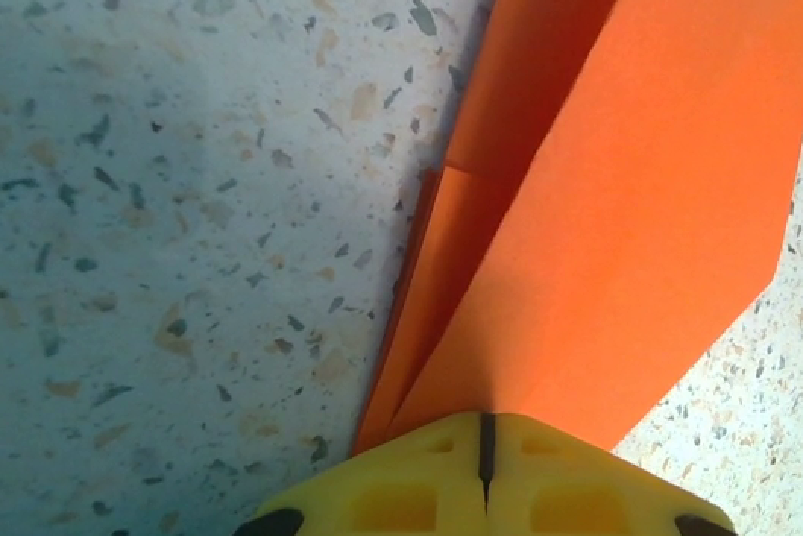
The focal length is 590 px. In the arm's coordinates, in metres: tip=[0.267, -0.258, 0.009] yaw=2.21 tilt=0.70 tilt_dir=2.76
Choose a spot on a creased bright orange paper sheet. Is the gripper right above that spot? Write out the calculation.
Creased bright orange paper sheet: at (603, 223)
Spot straight below the gripper: (475, 438)
Gap right in the image ≈ 0.025 m
Gap up in the image ≈ 0.034 m
Image right, in the arm's axes = (cos(yaw), sin(yaw)) = (cos(2.21), sin(2.21)) = (-0.597, 0.803)
Image up, in the arm's axes = (-sin(yaw), cos(yaw)) = (-0.803, -0.597)
Move = gap right * image right + gap up * image up = 0.025 * (-0.597, 0.803) + 0.034 * (-0.803, -0.597) = (-0.042, 0.000) m
Goal = tip + move = (0.267, -0.258) + (-0.042, 0.000) = (0.225, -0.258) m
Length of the move = sqrt((-0.042)^2 + 0.000^2) = 0.042 m
Lined up (within 0.02 m)? 0.042 >= 0.02, so no
